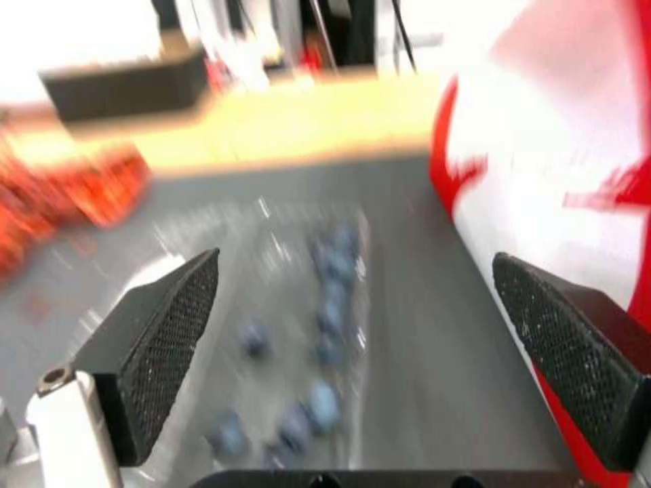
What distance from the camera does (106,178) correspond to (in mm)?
392

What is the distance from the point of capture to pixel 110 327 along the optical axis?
79mm

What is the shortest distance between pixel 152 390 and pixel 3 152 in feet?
2.246

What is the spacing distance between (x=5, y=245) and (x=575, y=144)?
0.450m

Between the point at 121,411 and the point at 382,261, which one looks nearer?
the point at 121,411

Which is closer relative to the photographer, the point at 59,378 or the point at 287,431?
the point at 59,378

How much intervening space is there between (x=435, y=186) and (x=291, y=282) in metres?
0.165

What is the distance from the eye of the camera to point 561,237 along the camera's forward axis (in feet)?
0.491

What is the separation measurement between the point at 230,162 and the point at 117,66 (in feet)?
0.764

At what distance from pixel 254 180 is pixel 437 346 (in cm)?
26.0

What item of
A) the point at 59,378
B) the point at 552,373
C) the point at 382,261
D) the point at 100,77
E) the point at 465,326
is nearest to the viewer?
the point at 59,378

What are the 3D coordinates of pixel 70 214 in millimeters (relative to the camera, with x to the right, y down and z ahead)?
(-276, -26, 351)

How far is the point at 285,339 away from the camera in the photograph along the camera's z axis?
0.803 ft

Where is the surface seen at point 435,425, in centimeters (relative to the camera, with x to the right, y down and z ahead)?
(6.4, 7.9, 19.3)

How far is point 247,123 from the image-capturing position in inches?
20.15

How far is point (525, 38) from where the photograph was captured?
15.2 cm

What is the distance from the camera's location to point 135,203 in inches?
15.28

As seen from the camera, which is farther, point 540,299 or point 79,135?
point 79,135

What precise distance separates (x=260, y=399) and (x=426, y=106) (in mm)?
406

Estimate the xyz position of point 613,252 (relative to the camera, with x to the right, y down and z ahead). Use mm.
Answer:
(110, 2, 125)

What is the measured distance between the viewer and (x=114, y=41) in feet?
1.726

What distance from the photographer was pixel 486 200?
212 mm

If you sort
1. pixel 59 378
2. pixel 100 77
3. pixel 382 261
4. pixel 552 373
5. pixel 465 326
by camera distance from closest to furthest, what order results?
pixel 59 378 → pixel 552 373 → pixel 465 326 → pixel 382 261 → pixel 100 77
